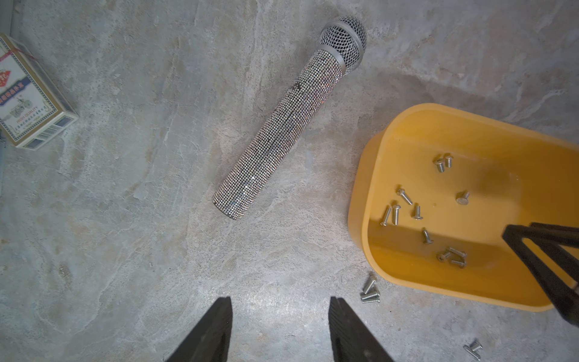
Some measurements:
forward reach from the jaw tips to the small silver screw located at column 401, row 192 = 0.155 meters
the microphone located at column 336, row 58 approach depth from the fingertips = 0.170 meters
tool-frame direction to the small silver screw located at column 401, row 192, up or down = down
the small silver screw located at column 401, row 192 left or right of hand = right
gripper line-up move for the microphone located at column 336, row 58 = 0.053 meters to the right, 0.105 meters up
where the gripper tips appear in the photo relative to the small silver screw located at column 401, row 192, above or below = below
